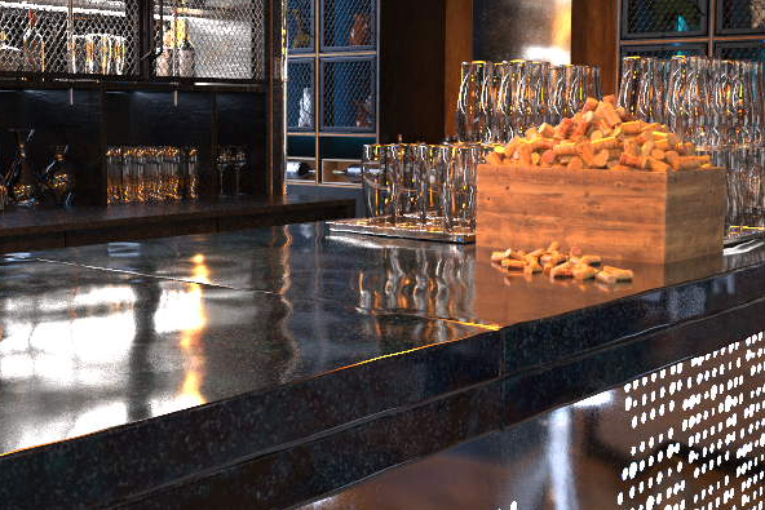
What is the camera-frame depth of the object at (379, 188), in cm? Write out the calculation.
Edges: (381, 144), (382, 221)
True span across the line of sight ≈ 18.9 cm
Span in the image = √((382 - 381)² + (221 - 144)²) = 77 px
Focal length ≈ 1150 px
Distance from the camera = focal length · true span / span in the image = 1150 · 18.9 / 77 = 282.3 cm
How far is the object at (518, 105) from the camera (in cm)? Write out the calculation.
Edges: (521, 59), (519, 135)
True span across the line of sight ≈ 19.2 cm
Span in the image = √((521 - 519)² + (135 - 59)²) = 76 px
Distance from the camera = focal length · true span / span in the image = 1150 · 19.2 / 76 = 290.5 cm
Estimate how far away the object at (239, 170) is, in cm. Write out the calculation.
Edges: (236, 146), (245, 195)
True span across the line of sight ≈ 23.8 cm
Span in the image = √((245 - 236)² + (195 - 146)²) = 50 px
Distance from the camera = focal length · true span / span in the image = 1150 · 23.8 / 50 = 547.4 cm
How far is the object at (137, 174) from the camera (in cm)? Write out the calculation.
Edges: (136, 147), (137, 201)
True span across the line of sight ≈ 23.8 cm
Span in the image = √((137 - 136)² + (201 - 147)²) = 54 px
Distance from the camera = focal length · true span / span in the image = 1150 · 23.8 / 54 = 506.9 cm
